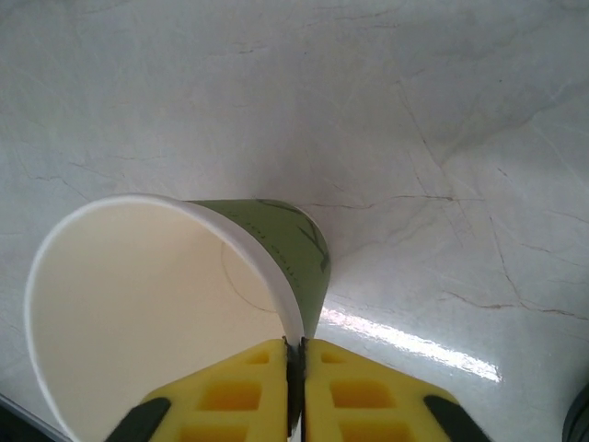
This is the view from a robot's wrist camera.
The side of the gripper that the takeout coffee located at (156, 304) is on is the left.
Moving straight along its axis, the tool tip reaches the level of the takeout coffee located at (156, 304) after 51 mm.
